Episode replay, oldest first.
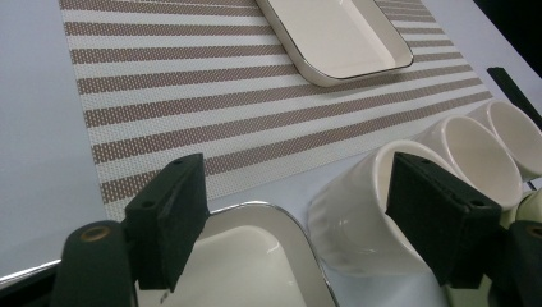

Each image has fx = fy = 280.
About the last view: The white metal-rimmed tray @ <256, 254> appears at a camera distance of 15.4cm.
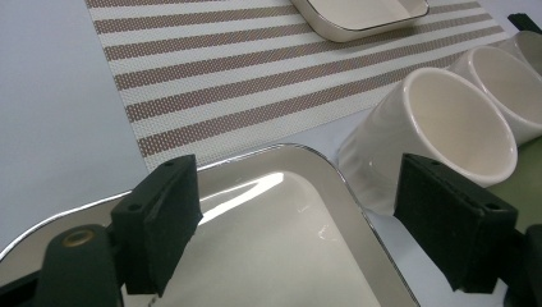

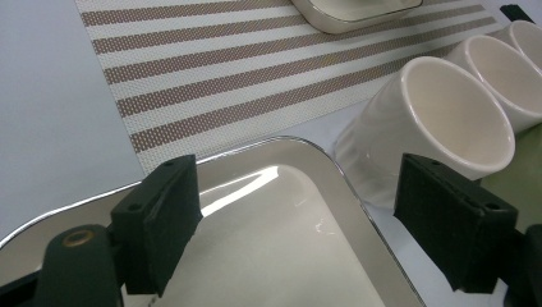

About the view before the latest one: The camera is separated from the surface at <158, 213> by 6.4cm.
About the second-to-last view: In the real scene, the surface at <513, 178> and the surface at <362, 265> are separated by 10.6cm, point to point.
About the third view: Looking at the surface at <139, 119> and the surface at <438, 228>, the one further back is the surface at <139, 119>.
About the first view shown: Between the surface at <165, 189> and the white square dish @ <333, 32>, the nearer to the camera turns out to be the surface at <165, 189>.
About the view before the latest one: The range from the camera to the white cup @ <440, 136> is 16.2cm.
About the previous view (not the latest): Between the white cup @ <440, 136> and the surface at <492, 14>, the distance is 33.9cm.
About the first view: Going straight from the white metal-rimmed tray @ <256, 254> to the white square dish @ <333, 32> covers 23.5cm.
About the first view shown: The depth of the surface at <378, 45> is 30.5cm.
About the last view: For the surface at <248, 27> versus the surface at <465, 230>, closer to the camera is the surface at <465, 230>.
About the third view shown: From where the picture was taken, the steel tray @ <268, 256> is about 13.9cm away.
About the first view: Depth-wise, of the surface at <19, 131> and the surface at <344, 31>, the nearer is the surface at <19, 131>.
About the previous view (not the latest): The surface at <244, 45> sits 20.5cm from the camera.
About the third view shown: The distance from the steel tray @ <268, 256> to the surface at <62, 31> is 17.3cm.
